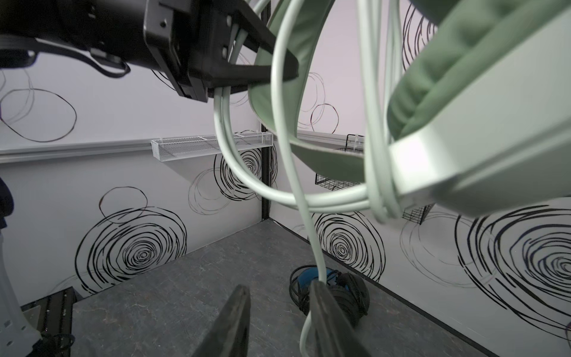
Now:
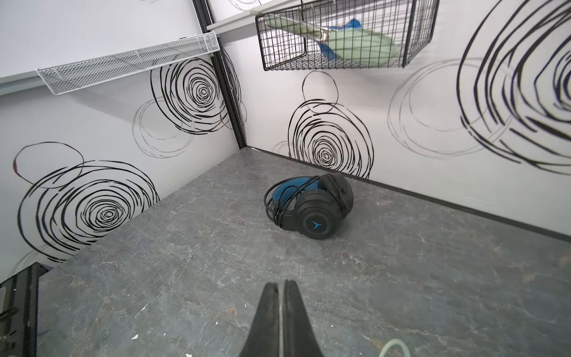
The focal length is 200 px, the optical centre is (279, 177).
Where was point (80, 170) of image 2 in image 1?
[141, 213]
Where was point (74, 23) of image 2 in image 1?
[184, 112]
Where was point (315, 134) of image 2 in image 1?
[336, 229]
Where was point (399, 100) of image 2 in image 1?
[410, 227]
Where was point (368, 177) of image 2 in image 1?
[378, 280]
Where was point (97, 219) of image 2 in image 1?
[133, 257]
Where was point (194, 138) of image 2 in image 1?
[230, 203]
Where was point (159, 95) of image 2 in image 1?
[217, 166]
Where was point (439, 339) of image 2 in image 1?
out of view
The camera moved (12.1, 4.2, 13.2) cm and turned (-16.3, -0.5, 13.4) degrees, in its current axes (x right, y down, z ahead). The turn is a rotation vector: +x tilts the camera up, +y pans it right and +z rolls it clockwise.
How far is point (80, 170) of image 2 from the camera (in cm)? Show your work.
Match in image 1: (141, 213)
Lens distortion: small
Corrected for the turn = (141, 213) rotated by (16.3, 0.5, -13.4) degrees = (153, 186)
Disparity in x = 153 - 80 = 73 px
Pixels from centre = 153 - 279 = -126 px
Depth = (focal length * move right - pixels from centre * move ahead) / disparity = (200 * 12.1 - (-126) * 13.2) / 73 = (2420 - (-1663.2)) / 73 = 4083.2 / 73 = 55.9 cm
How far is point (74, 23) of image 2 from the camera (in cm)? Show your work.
Match in image 1: (184, 112)
Lens distortion: small, but non-square pixels can throw off triangulation
Depth by eye ≈ 49.6 cm
